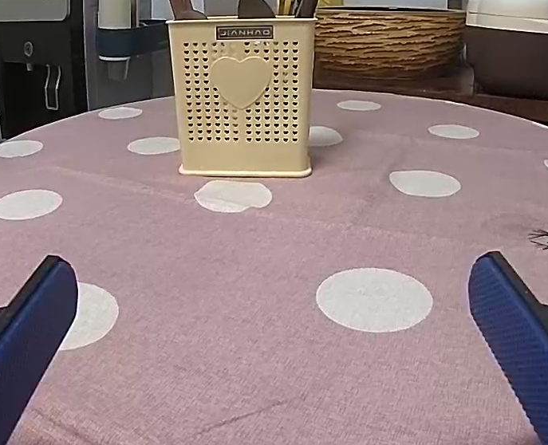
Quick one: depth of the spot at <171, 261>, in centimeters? 33.9 centimeters
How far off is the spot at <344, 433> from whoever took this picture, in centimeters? 20.3 centimeters
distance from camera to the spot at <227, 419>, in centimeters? 21.1 centimeters
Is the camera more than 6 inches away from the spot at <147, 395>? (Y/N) Y
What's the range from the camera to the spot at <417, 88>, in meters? 0.892 meters
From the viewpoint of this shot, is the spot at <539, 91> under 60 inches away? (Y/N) Y
